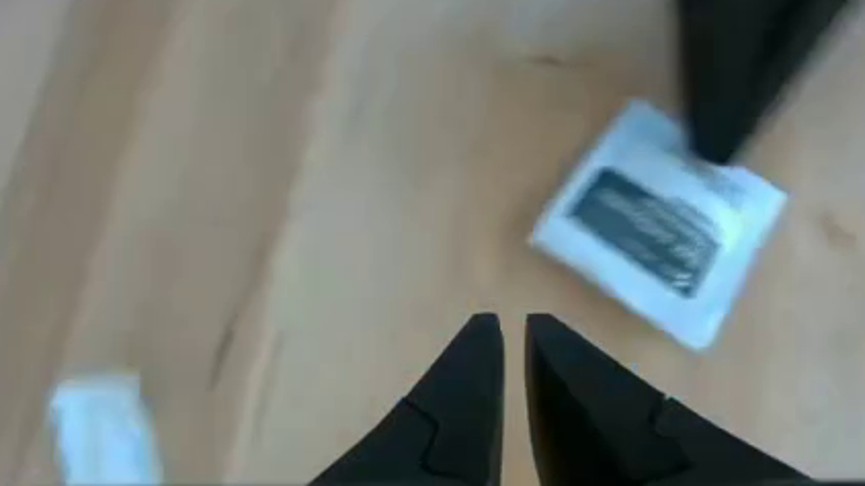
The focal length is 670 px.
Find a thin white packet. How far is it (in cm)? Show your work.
Location: (656, 222)
Edge pixels: (579, 166), (745, 276)
Size in the image = sqrt((745 - 579)^2 + (276 - 166)^2) = 199 px
Actual size: about 5.2 cm
Depth = focal length * actual size / size in the image = 670 * 5.2 / 199 = 17.5 cm
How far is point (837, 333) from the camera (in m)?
0.171
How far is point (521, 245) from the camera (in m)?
0.172
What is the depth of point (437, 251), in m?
0.170
